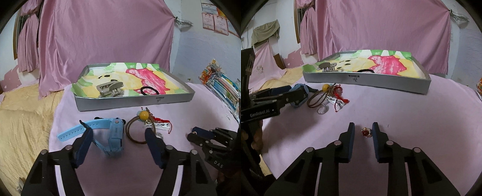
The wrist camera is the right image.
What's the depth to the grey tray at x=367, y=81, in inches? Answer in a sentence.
Measured from the camera, the grey tray at x=367, y=81 is 7.5 in away.
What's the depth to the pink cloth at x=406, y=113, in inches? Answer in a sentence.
Measured from the camera, the pink cloth at x=406, y=113 is 5.6 in away.
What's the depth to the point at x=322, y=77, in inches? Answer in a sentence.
Measured from the camera, the point at x=322, y=77 is 8.5 in away.
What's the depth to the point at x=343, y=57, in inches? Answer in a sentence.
Measured from the camera, the point at x=343, y=57 is 15.3 in away.
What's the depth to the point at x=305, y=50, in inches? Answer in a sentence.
Measured from the camera, the point at x=305, y=50 is 47.1 in away.
